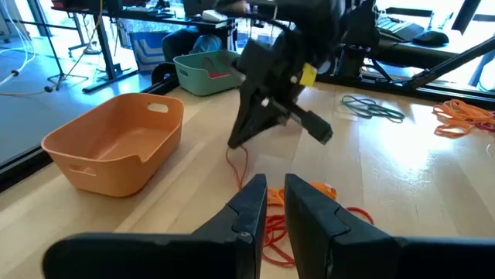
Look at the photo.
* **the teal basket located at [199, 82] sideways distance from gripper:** left: 4.3 in
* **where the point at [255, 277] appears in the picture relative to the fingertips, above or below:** below
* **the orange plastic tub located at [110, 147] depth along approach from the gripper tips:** 8.5 in
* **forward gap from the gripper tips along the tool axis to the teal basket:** 16.0 in
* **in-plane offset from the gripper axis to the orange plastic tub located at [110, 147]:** left: 7.8 in, down: 2.6 in
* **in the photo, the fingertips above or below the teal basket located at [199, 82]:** below
